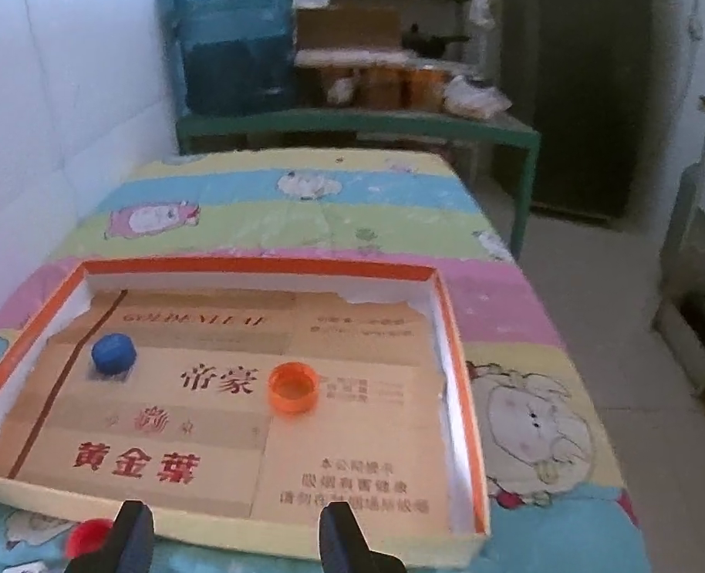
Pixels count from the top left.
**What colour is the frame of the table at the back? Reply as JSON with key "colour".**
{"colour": "green"}

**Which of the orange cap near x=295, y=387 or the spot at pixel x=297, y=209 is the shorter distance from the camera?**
The orange cap near x=295, y=387

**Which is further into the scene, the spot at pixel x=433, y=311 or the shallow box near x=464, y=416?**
The spot at pixel x=433, y=311

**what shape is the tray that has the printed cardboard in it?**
Rectangular, shallow sides

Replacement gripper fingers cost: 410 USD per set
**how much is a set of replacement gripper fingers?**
410 USD

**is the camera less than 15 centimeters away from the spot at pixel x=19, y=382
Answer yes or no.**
No

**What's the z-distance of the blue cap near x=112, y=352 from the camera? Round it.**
About 28 centimeters

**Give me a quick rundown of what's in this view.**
A cardboard-lined tray with printed Chinese text sits on a cartoon-patterned tablecloth, with two small plastic caps inside it and another just outside near the gripper. Behind it is a second table holding a big water jug and assorted items, with a tiled floor to the right.

